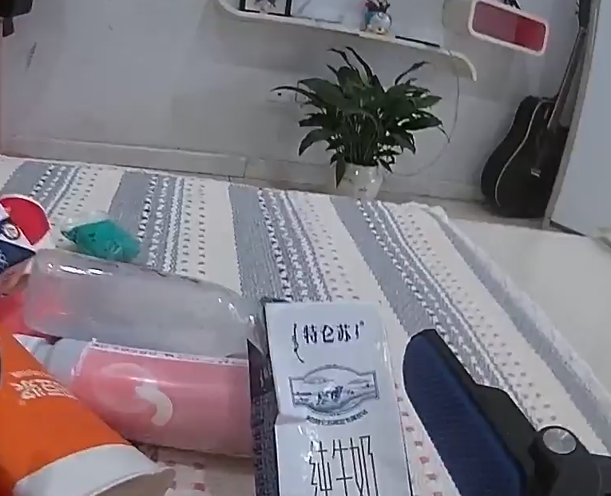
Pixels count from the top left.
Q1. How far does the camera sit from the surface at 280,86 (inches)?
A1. 66.0 inches

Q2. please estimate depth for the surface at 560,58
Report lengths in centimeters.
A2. 186.2 centimeters

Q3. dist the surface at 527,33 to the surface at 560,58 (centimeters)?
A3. 32.6 centimeters

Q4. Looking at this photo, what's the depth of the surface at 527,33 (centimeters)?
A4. 166.4 centimeters

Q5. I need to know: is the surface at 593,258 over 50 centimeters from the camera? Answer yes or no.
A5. yes

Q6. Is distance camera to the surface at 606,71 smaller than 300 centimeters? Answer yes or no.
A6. yes

